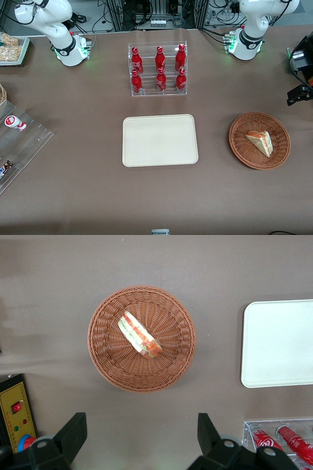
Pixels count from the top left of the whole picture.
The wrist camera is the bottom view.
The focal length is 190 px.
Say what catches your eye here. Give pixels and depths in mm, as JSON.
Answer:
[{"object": "sandwich", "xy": [139, 334], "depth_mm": 459}, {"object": "tray", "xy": [278, 343], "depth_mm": 580}]

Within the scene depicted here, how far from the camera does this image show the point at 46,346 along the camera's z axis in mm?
562

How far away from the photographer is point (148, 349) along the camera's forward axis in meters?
0.45

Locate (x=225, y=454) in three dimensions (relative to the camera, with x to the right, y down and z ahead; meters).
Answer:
(0.034, 0.050, 0.096)

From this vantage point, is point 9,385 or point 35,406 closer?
point 9,385

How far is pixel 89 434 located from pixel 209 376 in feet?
1.43

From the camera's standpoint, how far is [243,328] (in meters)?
0.57

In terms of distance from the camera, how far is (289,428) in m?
0.64

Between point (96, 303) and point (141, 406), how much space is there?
345mm

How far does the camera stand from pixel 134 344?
0.45m

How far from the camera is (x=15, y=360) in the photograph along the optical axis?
1.862 feet

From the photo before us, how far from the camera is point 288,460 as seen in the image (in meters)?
0.09

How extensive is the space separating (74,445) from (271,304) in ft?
2.02

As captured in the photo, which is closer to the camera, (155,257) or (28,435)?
(155,257)

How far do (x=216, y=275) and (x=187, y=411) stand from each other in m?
0.42

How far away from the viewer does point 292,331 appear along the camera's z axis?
573mm

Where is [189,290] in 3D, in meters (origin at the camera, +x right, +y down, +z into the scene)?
(0.089, -0.186, 0.541)

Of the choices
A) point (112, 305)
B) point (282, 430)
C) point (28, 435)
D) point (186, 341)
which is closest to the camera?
point (112, 305)
